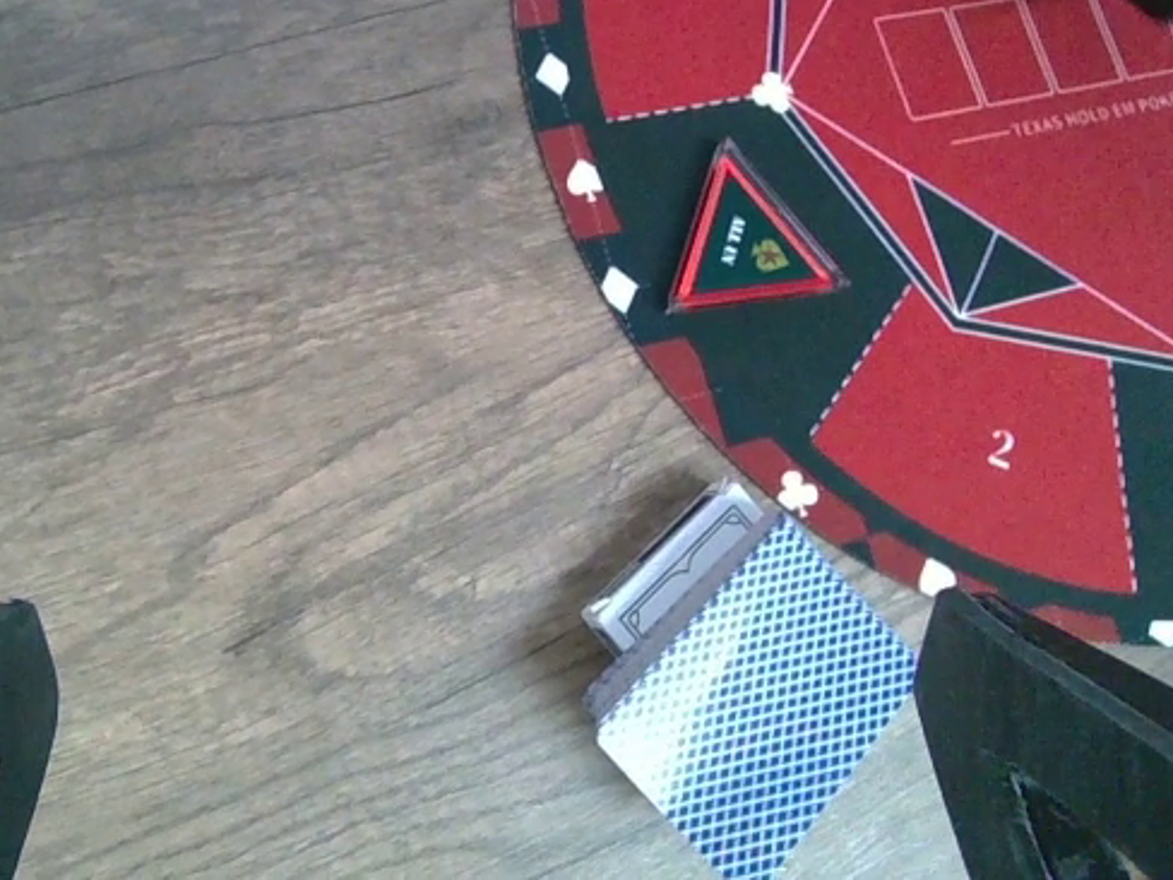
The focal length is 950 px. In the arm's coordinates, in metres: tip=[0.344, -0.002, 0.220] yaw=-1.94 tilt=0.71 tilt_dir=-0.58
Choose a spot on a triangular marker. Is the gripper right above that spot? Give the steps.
Triangular marker: pixel (746, 253)
Going straight down, the gripper lands at: (368, 594)
Gap right in the picture ≈ 0.133 m
Gap up in the picture ≈ 0.117 m
Picture right, in the arm's axes = (cos(yaw), sin(yaw)) = (cos(-1.94), sin(-1.94)) = (-0.361, -0.933)
Picture up, in the arm's axes = (-sin(yaw), cos(yaw)) = (0.933, -0.361)
Move = gap right × picture right + gap up × picture up = 0.133 × (-0.361, -0.933) + 0.117 × (0.933, -0.361) = (0.061, -0.166) m
Goal = tip + move = (0.344, -0.002) + (0.061, -0.166) = (0.405, -0.168) m
Length of the move = √(0.061² + (-0.166)²) = 0.177 m
Lined up (within 0.02 m)? 0.177 ≥ 0.02, so no
